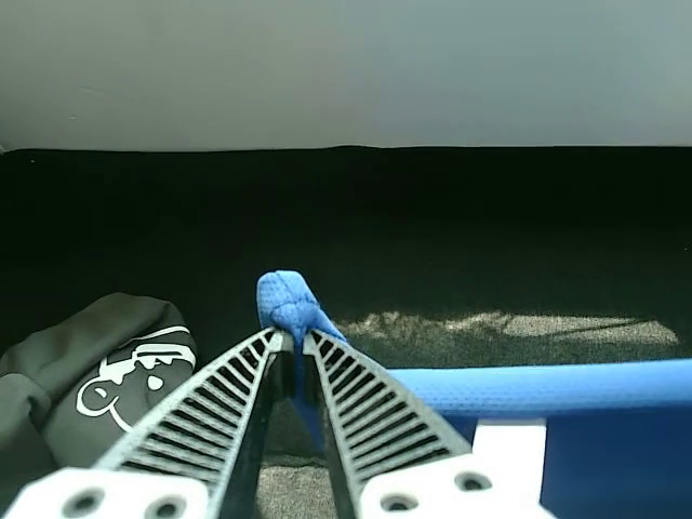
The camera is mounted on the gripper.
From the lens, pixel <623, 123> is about 17 inches away.
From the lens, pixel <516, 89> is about 17 inches away.
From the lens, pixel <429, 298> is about 15 inches away.
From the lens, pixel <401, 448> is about 3 inches away.
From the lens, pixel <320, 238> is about 17 inches away.
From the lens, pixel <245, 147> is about 20 inches away.
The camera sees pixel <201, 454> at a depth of 3 inches.
